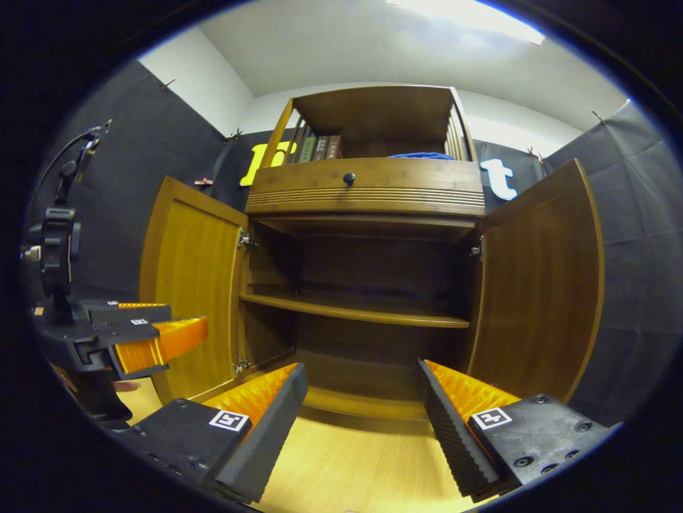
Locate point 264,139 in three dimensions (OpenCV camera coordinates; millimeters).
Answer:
(-459, -765, 1104)

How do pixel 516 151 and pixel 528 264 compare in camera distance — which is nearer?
pixel 528 264

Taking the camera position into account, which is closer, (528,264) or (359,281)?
(528,264)

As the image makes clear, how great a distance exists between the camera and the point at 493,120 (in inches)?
42.13

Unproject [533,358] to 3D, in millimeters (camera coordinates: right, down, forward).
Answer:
(238, 144, 180)

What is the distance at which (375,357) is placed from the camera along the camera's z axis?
0.780 meters

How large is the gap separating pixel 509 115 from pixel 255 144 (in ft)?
6.033

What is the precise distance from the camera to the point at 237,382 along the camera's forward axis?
1.682 ft

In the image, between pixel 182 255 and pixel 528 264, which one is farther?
pixel 182 255

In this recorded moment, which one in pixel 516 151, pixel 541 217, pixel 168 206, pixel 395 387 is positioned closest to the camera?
pixel 541 217

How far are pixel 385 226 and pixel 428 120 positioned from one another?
1.941 feet

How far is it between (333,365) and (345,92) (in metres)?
1.136

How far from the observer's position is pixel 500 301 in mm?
301

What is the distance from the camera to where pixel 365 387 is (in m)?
0.596

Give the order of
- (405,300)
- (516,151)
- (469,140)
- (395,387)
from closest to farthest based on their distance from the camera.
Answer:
(469,140)
(395,387)
(405,300)
(516,151)

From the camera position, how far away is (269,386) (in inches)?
4.20

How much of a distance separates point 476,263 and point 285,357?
75.0cm

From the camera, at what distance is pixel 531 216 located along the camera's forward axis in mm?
225

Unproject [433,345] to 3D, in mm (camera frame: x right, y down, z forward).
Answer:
(335, 374, 729)

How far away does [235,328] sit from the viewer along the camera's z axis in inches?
20.71

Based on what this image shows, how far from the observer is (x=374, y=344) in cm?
79.3

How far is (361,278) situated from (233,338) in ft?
1.639

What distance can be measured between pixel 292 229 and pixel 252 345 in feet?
1.371
